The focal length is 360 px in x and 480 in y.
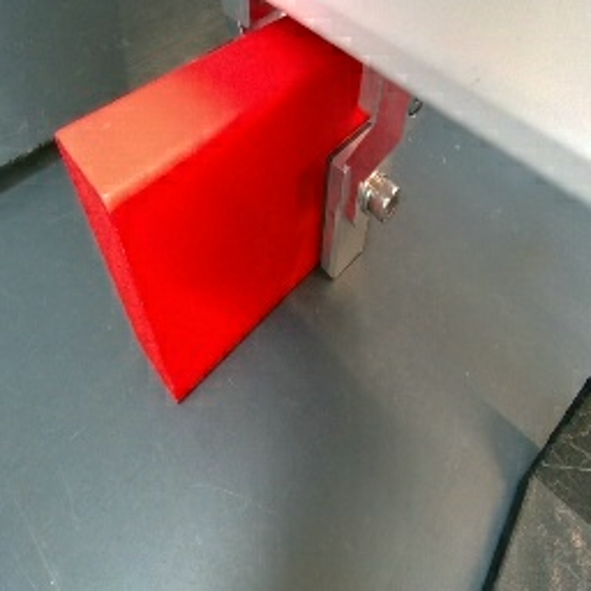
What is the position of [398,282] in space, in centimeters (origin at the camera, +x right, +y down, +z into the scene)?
(4.3, -0.4, 14.2)

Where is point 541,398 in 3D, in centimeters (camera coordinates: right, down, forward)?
(8.5, 2.5, 12.0)

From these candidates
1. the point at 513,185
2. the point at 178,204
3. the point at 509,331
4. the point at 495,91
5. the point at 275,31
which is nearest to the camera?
the point at 495,91

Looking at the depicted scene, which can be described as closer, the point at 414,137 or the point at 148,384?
the point at 148,384

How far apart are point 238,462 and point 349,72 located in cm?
9.2

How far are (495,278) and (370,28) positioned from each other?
103 mm

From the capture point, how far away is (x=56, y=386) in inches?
4.58

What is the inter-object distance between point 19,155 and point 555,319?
0.23 meters

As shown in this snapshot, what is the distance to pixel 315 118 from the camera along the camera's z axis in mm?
103

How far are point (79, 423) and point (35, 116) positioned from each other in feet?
0.37

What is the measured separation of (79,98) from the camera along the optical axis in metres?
0.17

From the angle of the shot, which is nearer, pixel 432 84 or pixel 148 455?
pixel 432 84

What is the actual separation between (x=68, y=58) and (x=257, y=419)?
6.07 inches

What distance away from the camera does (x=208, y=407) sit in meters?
0.12

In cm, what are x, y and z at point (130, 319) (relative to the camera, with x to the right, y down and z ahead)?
(-5.6, 0.6, 12.9)

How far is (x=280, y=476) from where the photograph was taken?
0.347 feet

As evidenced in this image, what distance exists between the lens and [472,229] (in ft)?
0.52

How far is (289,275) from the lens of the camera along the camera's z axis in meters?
0.13

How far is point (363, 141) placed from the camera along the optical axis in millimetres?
113

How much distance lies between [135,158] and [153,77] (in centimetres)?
13.5

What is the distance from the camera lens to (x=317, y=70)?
3.76 inches

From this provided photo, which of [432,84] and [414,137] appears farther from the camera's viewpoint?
[414,137]

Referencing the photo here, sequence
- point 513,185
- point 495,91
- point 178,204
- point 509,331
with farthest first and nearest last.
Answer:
point 513,185 > point 509,331 > point 178,204 > point 495,91
